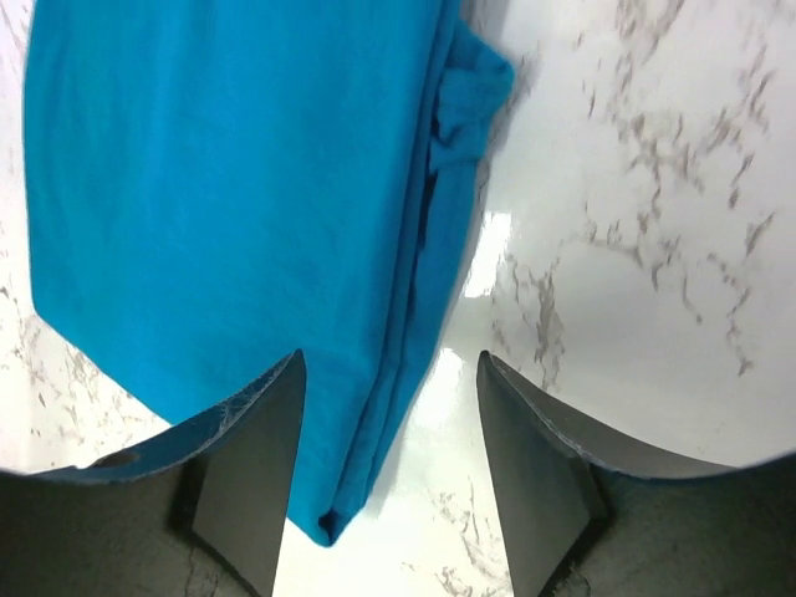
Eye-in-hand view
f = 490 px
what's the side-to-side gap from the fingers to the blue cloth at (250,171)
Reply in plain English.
Close to 49 mm to the left.

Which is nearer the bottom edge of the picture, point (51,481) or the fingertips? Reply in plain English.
Point (51,481) is closer to the bottom edge than the fingertips.

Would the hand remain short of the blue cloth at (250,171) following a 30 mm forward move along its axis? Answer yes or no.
yes

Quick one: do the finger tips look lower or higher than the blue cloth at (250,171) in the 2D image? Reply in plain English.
In the 2D image, the finger tips appear lower than the blue cloth at (250,171).

